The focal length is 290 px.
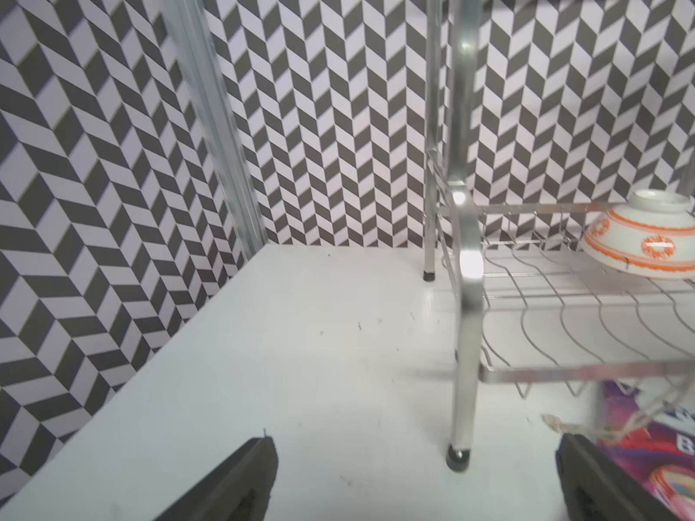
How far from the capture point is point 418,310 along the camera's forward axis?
347 mm

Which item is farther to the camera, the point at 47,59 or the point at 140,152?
the point at 140,152

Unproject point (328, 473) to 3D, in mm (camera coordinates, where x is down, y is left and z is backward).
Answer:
(142, 12, -205)

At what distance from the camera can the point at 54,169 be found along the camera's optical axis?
30.7 cm

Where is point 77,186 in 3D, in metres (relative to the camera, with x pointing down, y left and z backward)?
(-0.066, 0.254, -0.324)

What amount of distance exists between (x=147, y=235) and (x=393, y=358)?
1.071ft

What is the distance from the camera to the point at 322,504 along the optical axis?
0.617 ft

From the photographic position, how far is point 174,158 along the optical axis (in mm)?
435

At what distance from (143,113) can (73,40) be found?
0.077 m

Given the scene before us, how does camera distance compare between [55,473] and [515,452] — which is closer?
[515,452]

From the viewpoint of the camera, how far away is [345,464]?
208mm

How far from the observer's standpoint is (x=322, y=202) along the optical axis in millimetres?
515

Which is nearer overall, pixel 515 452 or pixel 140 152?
pixel 515 452

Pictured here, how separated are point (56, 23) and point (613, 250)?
57.4 cm

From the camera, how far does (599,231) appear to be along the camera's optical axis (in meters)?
0.300

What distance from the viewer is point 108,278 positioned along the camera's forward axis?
349 millimetres

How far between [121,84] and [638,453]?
1.857 ft
